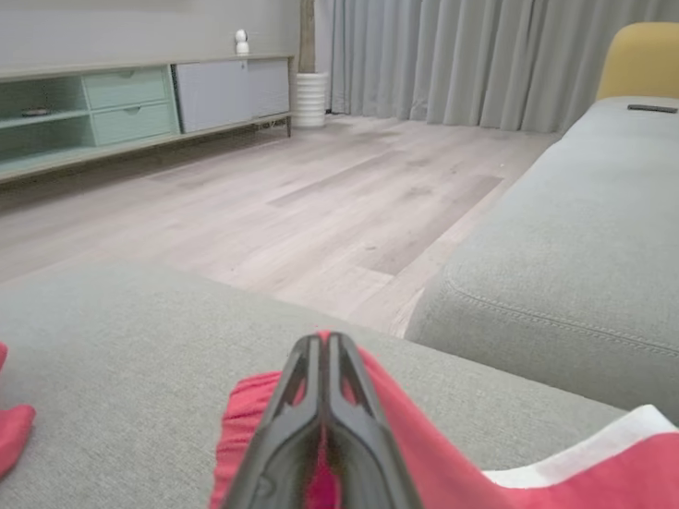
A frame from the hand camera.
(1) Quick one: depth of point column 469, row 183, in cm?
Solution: It's about 217.7 cm away.
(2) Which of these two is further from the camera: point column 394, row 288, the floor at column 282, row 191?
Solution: The floor at column 282, row 191 lies farther out.
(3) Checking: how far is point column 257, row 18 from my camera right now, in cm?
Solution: It's about 316.9 cm away.
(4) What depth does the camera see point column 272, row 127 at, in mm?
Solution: Close to 3448 mm.
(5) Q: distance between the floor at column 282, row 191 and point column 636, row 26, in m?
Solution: That's roughly 1.921 m.
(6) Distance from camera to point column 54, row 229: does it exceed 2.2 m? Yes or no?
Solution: no
